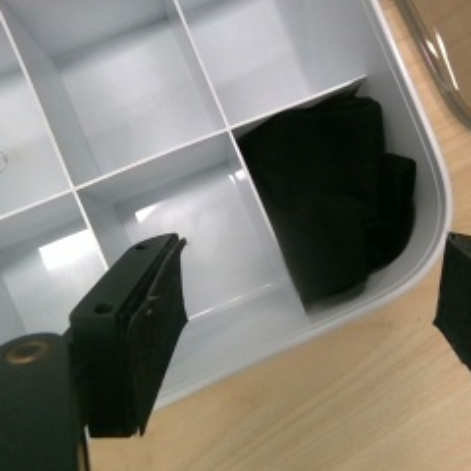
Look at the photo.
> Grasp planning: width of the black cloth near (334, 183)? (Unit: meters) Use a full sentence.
To grasp the black cloth near (334, 183), the gripper must open about 0.059 m.
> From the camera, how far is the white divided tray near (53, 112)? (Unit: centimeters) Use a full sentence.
From the viewpoint of this photo, the white divided tray near (53, 112) is 17.2 cm away.
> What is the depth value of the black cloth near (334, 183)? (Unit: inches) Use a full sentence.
The estimated depth of the black cloth near (334, 183) from the camera is 6.8 in.
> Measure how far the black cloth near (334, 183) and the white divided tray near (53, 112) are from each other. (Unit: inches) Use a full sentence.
Measured point to point, the black cloth near (334, 183) and the white divided tray near (53, 112) are 4.6 in apart.
